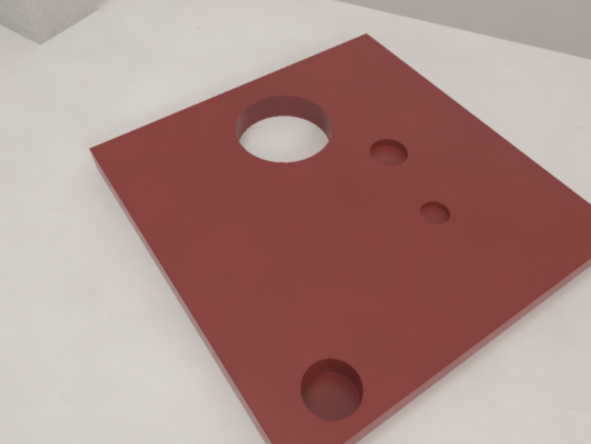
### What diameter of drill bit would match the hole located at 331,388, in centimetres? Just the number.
2

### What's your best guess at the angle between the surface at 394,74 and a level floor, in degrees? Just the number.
0

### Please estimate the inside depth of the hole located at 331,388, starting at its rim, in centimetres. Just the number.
1

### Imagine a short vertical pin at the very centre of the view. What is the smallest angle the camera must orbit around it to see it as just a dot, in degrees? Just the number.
37

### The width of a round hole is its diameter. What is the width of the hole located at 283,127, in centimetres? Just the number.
5

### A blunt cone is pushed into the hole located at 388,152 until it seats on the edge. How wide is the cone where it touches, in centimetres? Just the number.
2

